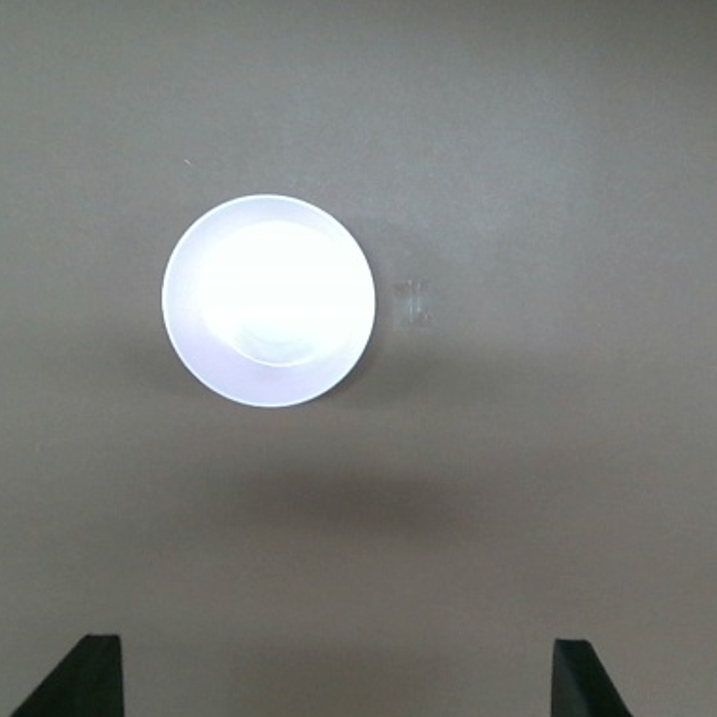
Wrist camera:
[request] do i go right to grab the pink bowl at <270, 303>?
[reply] No.
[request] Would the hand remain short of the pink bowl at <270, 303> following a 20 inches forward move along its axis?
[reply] No.
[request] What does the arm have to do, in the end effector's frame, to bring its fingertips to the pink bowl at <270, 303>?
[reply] Left 2.4 inches, then up 3.2 inches, then forward 11.5 inches.
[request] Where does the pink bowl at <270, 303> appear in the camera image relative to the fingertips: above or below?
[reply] Above.
